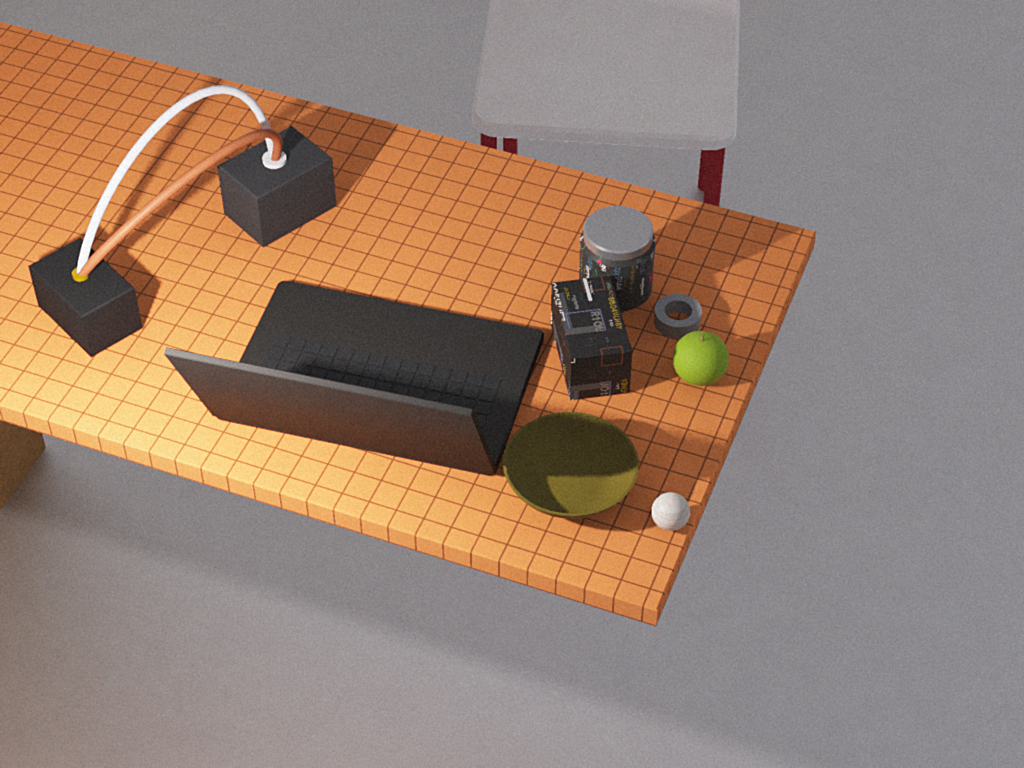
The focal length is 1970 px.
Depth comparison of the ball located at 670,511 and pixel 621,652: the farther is pixel 621,652.
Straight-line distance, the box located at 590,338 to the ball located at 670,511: 0.2 metres.
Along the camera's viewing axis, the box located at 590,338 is 2.1 metres out.
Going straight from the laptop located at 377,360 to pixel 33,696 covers 1.1 metres.
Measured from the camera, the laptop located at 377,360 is 2.2 metres away.
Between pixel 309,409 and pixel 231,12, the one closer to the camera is pixel 309,409.
